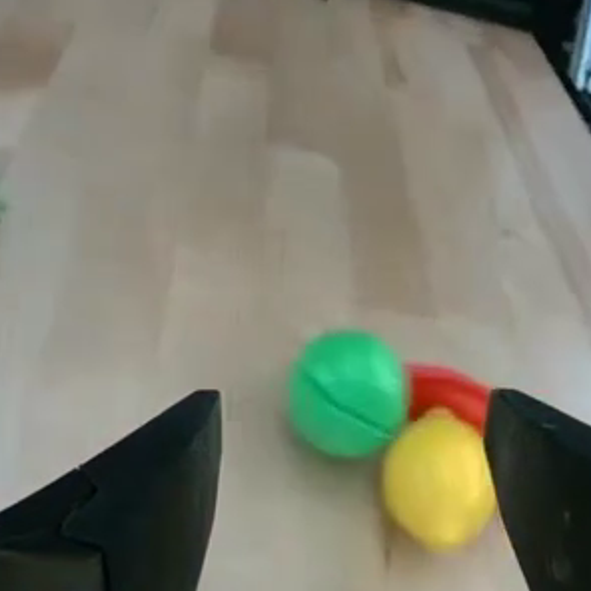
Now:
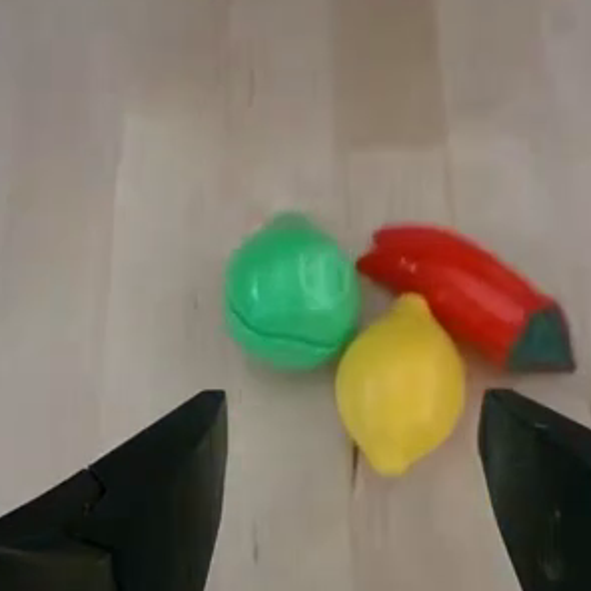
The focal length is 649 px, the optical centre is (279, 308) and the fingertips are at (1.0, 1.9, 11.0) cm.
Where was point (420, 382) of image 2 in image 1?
[467, 468]
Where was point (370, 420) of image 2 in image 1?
[420, 494]
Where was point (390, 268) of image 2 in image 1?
[420, 391]
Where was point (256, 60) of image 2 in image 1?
[287, 231]
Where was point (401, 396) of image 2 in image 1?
[449, 478]
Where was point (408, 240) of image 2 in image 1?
[427, 375]
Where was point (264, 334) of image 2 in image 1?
[337, 406]
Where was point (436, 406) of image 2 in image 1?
[480, 489]
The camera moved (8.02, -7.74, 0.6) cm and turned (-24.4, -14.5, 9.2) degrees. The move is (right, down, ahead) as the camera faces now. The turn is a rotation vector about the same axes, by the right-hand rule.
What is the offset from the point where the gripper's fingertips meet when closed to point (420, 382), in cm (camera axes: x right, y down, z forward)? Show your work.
Match in image 1: (467, 468)
Lens distortion: small
Without the rotation = (467, 468) rotated by (24.4, 14.5, -9.2) degrees = (667, 138)
Parallax in x = 667 - 420 = 247 px
Pixels from centre = 667 - 279 = 388 px
Depth = (focal length * move right - pixels from centre * move ahead) / parallax = (649 * 8.02 - 388 * 0.6) / 247 = (5204.98 - 232.8) / 247 = 4972.18 / 247 = 20.1 cm
Right of the camera = (x - centre x) * depth / focal length = (420 - 279) * 20.1 / 649 = 4.4 cm
Down from the camera = (y - centre y) * depth / focal length = (382 - 308) * 20.1 / 649 = 2.3 cm
From the fingertips = (right, down, depth) - fingertips = (4.4, 2.3, 20.1) - (1.0, 1.9, 11.0) = (3.4, 0.4, 9.1) cm
Would the fingertips close on that exact spot? no
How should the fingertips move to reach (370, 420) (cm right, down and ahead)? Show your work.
Match in image 1: (420, 494)
Lens distortion: small
Without the rotation = (420, 494) rotated by (24.4, 14.5, -9.2) degrees = (610, 175)
Parallax in y = 175 - 420 = -245 px
Pixels from centre = 175 - 308 = -133 px
Depth = (focal length * move down - pixels from centre * move ahead) / parallax = (649 * (-7.74) - (-133) * 0.6) / (-245) = (-5023.26 - (-79.8)) / (-245) = -4943.46 / (-245) = 20.2 cm
Right of the camera = (x - centre x) * depth / focal length = (370 - 279) * 20.2 / 649 = 2.8 cm
Down from the camera = (y - centre y) * depth / focal length = (420 - 308) * 20.2 / 649 = 3.5 cm
From the fingertips = (right, down, depth) - fingertips = (2.8, 3.5, 20.2) - (1.0, 1.9, 11.0) = (1.8, 1.6, 9.2) cm
Would the fingertips close on that exact spot? no
